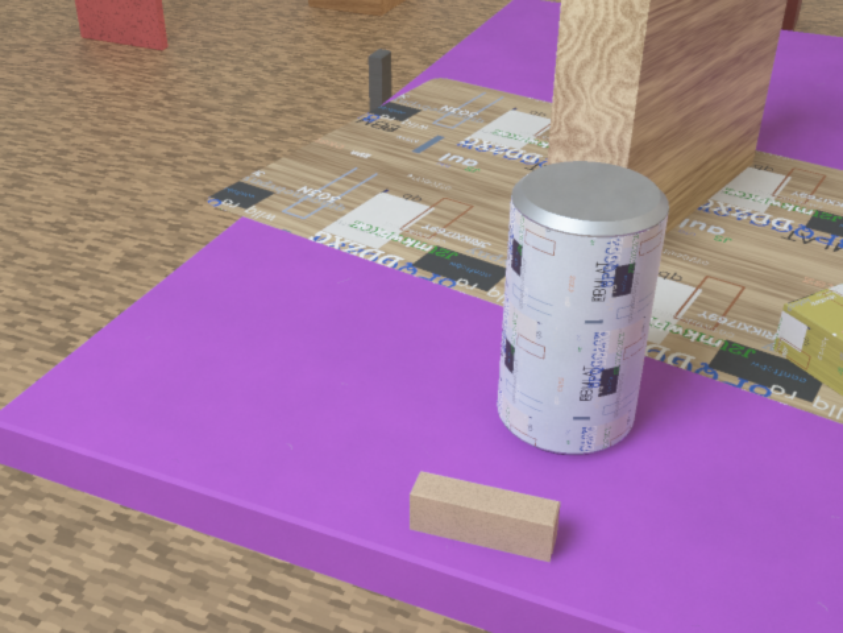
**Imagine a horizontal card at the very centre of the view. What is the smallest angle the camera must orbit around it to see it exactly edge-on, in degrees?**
About 33°

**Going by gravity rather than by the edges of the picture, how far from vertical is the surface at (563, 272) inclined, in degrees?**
About 0°

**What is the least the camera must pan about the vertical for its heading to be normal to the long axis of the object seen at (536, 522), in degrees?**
About 17°

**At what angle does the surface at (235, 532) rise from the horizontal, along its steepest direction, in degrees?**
About 90°

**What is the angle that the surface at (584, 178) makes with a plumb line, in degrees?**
About 90°

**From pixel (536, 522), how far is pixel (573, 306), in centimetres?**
About 8.9 centimetres

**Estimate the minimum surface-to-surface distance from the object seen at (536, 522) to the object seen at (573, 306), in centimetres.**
About 4.8 centimetres

